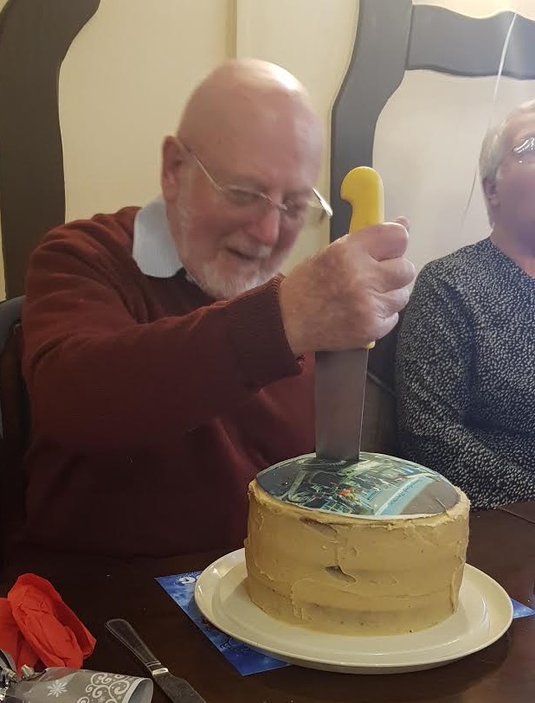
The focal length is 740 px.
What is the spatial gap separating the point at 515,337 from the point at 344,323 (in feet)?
3.08

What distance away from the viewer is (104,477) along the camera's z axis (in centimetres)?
108

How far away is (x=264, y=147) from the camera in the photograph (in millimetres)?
1101

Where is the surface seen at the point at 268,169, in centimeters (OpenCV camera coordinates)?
(0, -27, 110)

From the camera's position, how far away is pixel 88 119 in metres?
1.53

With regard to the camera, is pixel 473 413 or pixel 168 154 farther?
pixel 473 413

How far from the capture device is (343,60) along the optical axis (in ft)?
5.67

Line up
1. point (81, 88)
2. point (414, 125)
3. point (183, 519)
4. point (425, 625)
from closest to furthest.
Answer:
1. point (425, 625)
2. point (183, 519)
3. point (81, 88)
4. point (414, 125)

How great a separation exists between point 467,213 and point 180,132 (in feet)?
3.40

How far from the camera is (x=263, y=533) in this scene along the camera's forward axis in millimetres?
700

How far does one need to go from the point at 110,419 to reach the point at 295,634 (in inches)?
12.0

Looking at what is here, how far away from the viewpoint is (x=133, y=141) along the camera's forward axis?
157 centimetres

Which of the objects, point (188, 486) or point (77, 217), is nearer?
point (188, 486)

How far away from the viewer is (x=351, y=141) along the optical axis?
5.77 ft

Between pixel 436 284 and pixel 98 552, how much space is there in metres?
0.91

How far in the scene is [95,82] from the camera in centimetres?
152

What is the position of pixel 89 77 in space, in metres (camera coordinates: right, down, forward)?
(-0.36, -0.56, 1.51)

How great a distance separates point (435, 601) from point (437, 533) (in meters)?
0.07

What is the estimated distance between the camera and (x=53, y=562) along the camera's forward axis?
3.56 feet

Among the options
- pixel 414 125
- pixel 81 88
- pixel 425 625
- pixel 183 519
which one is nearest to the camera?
pixel 425 625

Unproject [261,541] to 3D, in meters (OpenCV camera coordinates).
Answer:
(-0.01, 0.18, 0.70)

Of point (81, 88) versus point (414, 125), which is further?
point (414, 125)

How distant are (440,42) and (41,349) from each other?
1.40 meters
